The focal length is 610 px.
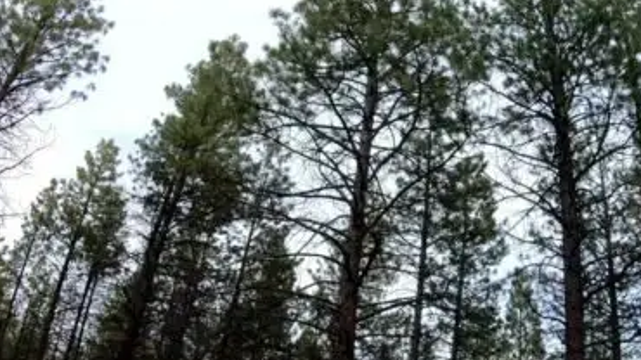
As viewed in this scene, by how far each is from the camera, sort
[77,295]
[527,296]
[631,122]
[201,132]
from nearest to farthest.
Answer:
1. [631,122]
2. [527,296]
3. [201,132]
4. [77,295]

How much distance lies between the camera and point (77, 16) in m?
17.0

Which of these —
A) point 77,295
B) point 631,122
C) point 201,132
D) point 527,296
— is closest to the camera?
point 631,122

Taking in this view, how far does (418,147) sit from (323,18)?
2.43m

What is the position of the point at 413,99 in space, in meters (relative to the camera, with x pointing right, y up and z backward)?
(1.42, 1.21, -9.20)

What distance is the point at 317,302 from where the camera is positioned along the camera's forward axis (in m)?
8.92

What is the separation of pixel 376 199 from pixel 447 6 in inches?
127

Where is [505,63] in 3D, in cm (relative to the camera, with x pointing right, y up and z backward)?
(294, 185, -959)

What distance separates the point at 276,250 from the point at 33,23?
960 centimetres

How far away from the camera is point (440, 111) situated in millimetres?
9078

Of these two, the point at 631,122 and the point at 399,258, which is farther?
the point at 399,258

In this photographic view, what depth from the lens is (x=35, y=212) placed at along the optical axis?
29052 mm

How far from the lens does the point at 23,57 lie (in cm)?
1649

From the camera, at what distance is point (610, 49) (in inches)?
342

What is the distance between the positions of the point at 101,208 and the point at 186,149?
825 cm

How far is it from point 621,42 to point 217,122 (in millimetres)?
12328

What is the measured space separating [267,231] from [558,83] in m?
5.74

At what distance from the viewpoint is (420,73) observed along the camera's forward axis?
908 centimetres

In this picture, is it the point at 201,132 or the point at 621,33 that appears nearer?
the point at 621,33

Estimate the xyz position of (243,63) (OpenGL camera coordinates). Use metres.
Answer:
(-2.19, 3.36, -18.15)

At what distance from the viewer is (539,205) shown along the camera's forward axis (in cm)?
911

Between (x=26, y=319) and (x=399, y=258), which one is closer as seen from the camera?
(x=399, y=258)

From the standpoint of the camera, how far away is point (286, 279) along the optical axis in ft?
36.8
